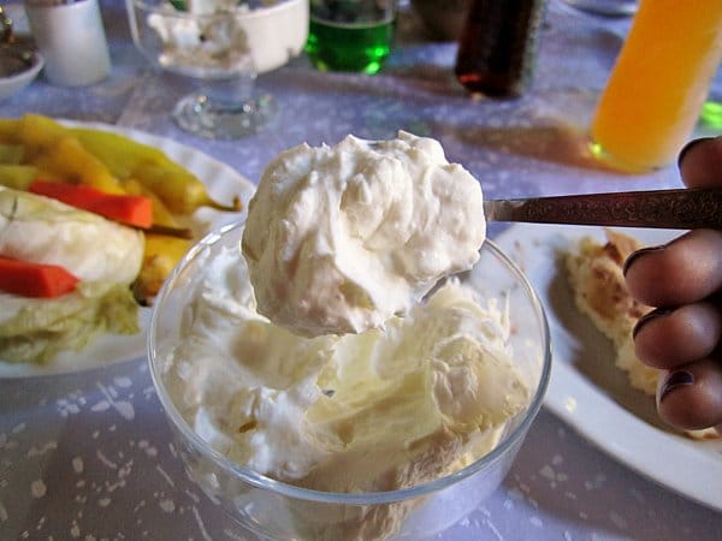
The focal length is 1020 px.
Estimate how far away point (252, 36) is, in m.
0.417
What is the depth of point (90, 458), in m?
0.281
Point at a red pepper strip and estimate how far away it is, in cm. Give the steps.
Location: (99, 202)
Endpoints: (30, 184), (152, 215)
Apparent span = √((152 − 30)² + (215 − 184)²) = 126 px
Actual span ≈ 4.1 cm
Depth = focal length × actual span ÷ apparent span = 1020 × 4.1 ÷ 126 = 33.2 cm
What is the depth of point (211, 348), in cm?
25.4
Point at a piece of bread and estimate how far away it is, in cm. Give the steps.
Location: (614, 304)
Endpoints: (585, 237), (691, 437)
Apparent span = √((691 − 585)² + (437 − 237)²) = 226 px
Actual span ≈ 7.1 cm
Depth = focal length × actual span ÷ apparent span = 1020 × 7.1 ÷ 226 = 32.0 cm
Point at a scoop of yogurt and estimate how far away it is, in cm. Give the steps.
Location: (357, 232)
Endpoints: (249, 273), (480, 186)
Apparent span = √((480 − 249)² + (273 − 186)²) = 247 px
Actual span ≈ 5.5 cm
Depth = focal length × actual span ÷ apparent span = 1020 × 5.5 ÷ 247 = 22.7 cm
